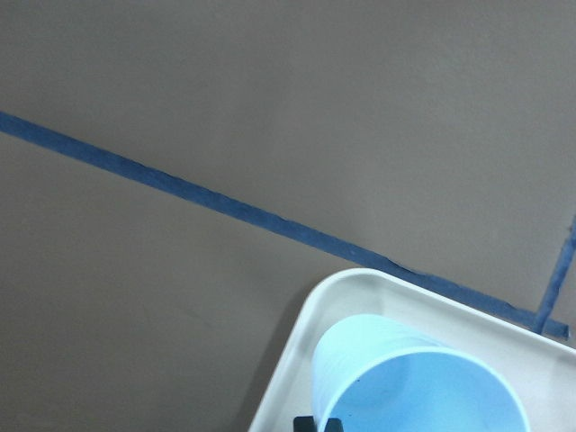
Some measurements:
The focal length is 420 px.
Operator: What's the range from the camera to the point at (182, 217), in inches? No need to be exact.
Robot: 9
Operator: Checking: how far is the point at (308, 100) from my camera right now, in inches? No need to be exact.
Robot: 9
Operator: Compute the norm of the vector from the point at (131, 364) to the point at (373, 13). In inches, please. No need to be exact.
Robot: 9
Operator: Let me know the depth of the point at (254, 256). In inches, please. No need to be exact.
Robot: 9
